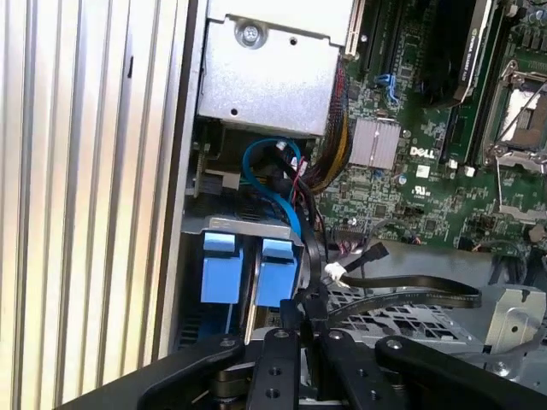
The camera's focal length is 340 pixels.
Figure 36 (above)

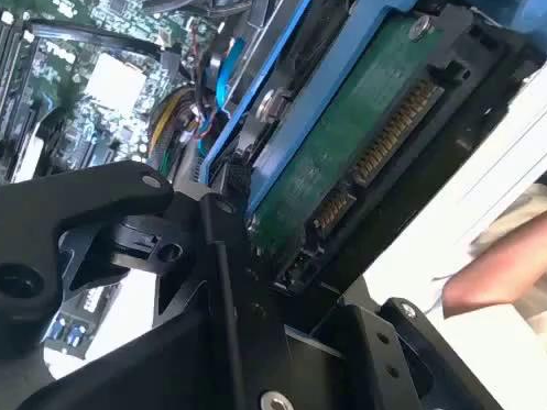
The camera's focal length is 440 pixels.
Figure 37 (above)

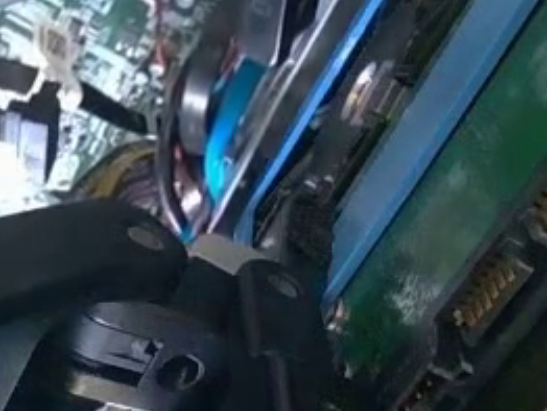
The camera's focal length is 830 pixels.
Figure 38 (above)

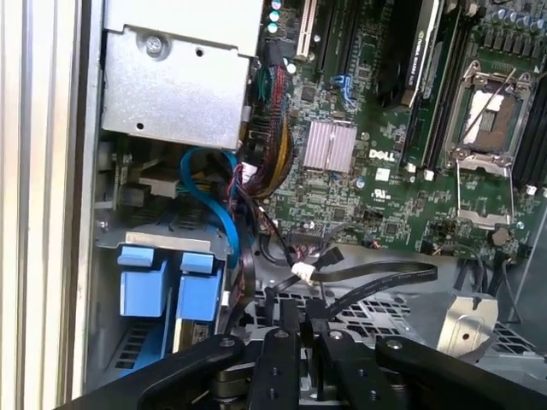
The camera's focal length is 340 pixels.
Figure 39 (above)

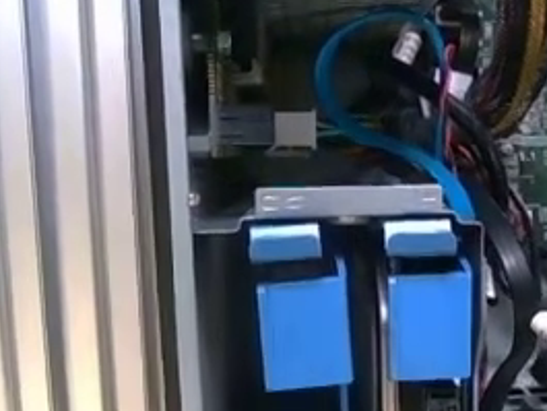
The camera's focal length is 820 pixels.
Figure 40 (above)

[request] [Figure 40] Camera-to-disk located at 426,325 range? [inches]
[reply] ~7.6 inches
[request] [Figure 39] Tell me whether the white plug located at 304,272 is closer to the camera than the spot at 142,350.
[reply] yep
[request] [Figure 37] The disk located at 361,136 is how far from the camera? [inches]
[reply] ~4.0 inches
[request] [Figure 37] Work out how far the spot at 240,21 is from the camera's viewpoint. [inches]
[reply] ~12.2 inches
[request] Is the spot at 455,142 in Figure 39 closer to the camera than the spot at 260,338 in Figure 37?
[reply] nope
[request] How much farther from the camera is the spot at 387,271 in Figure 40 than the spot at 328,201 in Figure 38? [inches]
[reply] 1.8 inches
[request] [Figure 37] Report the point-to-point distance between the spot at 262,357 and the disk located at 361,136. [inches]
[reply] ~2.2 inches
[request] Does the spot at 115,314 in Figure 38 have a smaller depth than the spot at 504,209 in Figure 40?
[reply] yep
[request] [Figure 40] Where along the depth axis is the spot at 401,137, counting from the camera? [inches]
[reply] ~10.2 inches
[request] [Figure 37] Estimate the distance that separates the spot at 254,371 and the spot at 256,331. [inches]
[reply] ~0.4 inches
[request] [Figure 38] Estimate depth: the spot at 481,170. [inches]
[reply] ~4.4 inches
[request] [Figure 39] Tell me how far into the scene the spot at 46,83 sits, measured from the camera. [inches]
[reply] ~5.4 inches
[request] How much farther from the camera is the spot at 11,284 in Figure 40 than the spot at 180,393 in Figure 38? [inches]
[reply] 9.8 inches
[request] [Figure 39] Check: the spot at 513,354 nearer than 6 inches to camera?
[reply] nope
